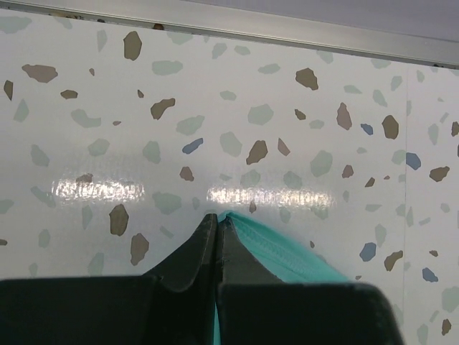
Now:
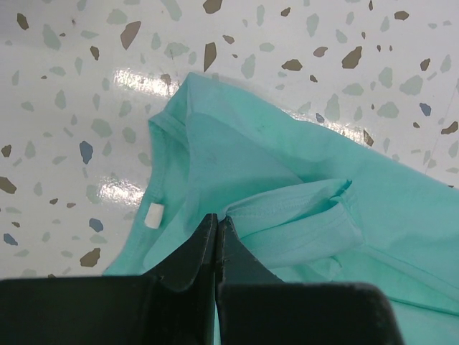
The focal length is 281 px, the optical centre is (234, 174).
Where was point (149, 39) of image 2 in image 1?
out of view
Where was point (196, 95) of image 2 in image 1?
out of view
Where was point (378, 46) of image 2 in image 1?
out of view
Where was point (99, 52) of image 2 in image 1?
out of view
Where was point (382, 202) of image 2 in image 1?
out of view
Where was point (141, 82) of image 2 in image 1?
out of view
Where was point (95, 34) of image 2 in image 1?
out of view
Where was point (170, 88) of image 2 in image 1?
out of view
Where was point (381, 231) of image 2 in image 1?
out of view
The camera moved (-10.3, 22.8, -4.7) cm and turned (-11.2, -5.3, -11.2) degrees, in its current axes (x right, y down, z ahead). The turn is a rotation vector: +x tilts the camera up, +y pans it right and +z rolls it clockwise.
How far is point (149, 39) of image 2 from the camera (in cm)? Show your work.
Same point in image 1: out of view, so can't triangulate
Depth by eye ≈ 25.4 cm
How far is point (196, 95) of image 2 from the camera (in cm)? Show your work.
Same point in image 1: out of view, so can't triangulate
Depth by eye ≈ 24.2 cm
